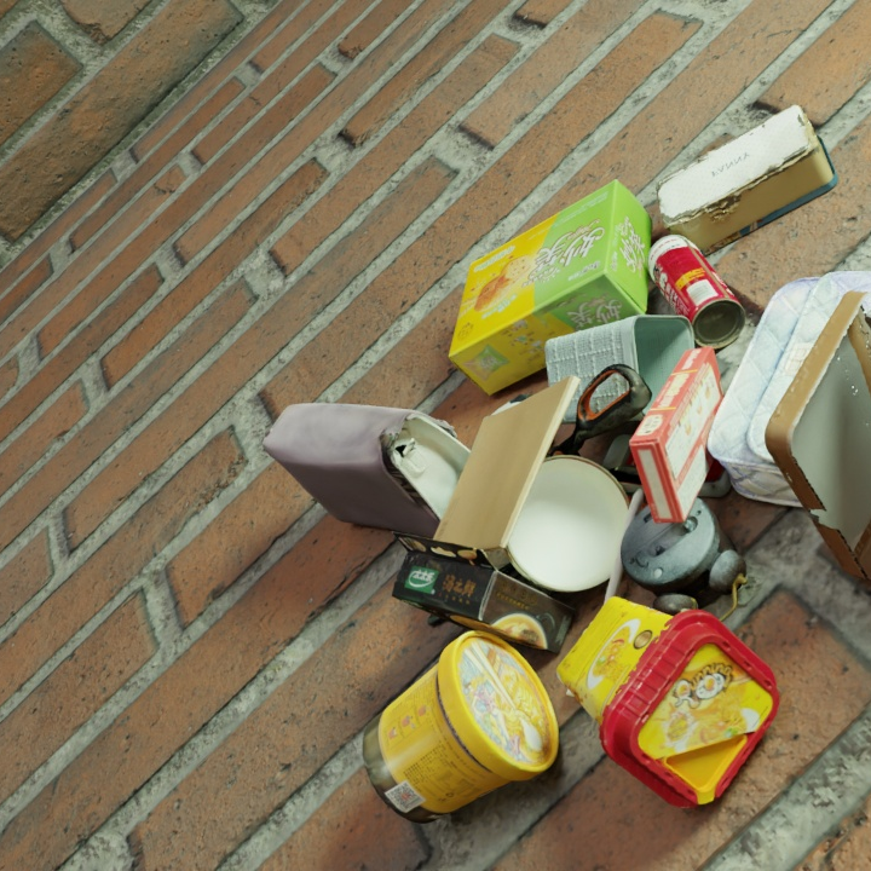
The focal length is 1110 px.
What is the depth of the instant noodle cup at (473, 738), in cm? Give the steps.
Edges: (365, 765), (546, 689)
Actual span ≈ 15.2 cm
Span in the image = √((546 - 365)² + (765 - 689)²) = 196 px
Depth = focal length × actual span / span in the image = 1110 × 15.2 / 196 = 86.1 cm
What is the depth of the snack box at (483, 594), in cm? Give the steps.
Edges: (401, 564), (572, 625)
Actual span ≈ 15.0 cm
Span in the image = √((572 - 401)² + (625 - 564)²) = 182 px
Depth = focal length × actual span / span in the image = 1110 × 15.0 / 182 = 91.5 cm
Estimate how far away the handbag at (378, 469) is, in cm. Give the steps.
Edges: (263, 444), (458, 481)
Actual span ≈ 19.6 cm
Span in the image = √((458 - 263)² + (481 - 444)²) = 198 px
Depth = focal length × actual span / span in the image = 1110 × 19.6 / 198 = 109.9 cm
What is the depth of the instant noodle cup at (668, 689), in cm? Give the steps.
Edges: (585, 628), (750, 753)
Actual span ≈ 14.6 cm
Span in the image = √((750 - 585)² + (753 - 628)²) = 207 px
Depth = focal length × actual span / span in the image = 1110 × 14.6 / 207 = 78.3 cm
